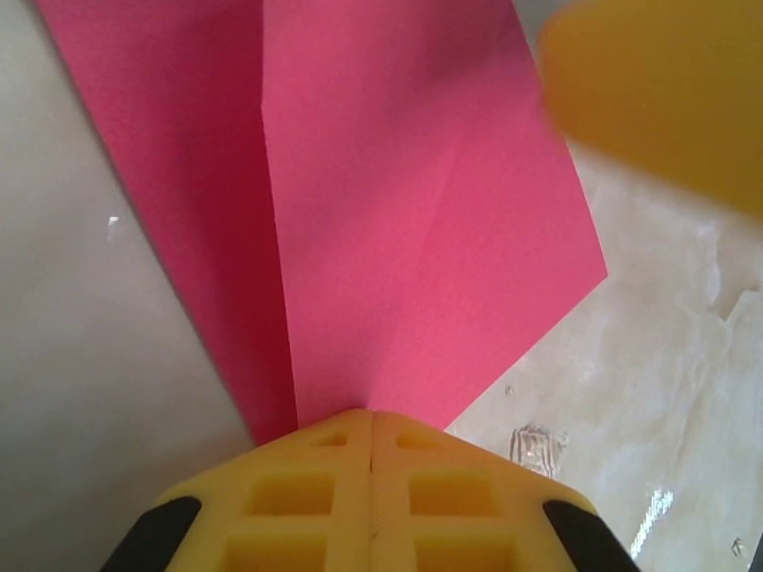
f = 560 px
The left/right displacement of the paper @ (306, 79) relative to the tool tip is 11mm left.
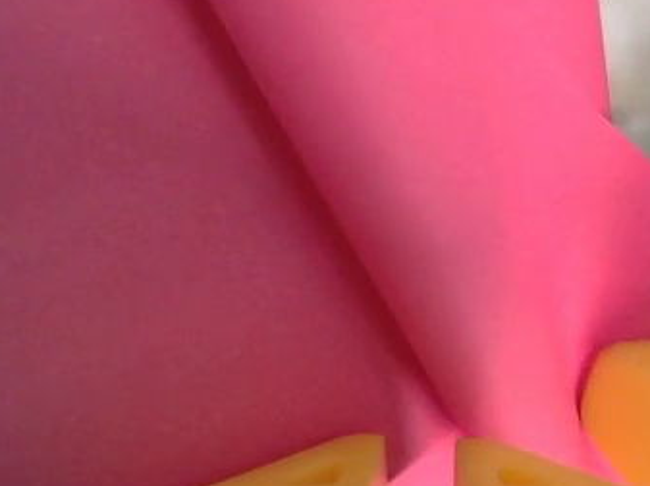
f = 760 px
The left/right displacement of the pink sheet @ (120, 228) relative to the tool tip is 27mm left.
